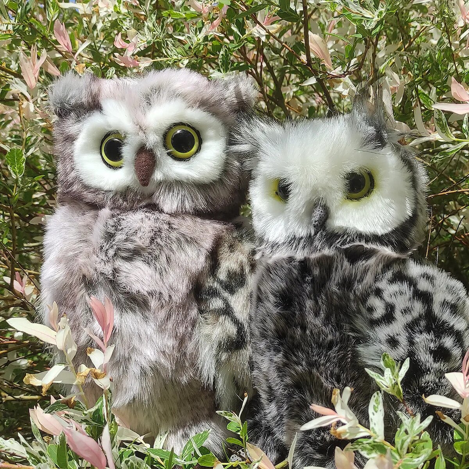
* **distance from camera to the plush owl toy seen at (x=154, y=244):** 18.0 in
* **the spot at (x=200, y=319) → the white leaf seen at (x=33, y=330) length:** 4.9 in
* **the spot at (x=370, y=338) distance to camera:** 16.1 in
* **which farther the spot at (x=57, y=292) or the white leaf seen at (x=33, y=330):** the spot at (x=57, y=292)
* **distance from camera to the spot at (x=200, y=319):** 17.7 in
* **estimated depth of the spot at (x=146, y=240):** 18.0 in
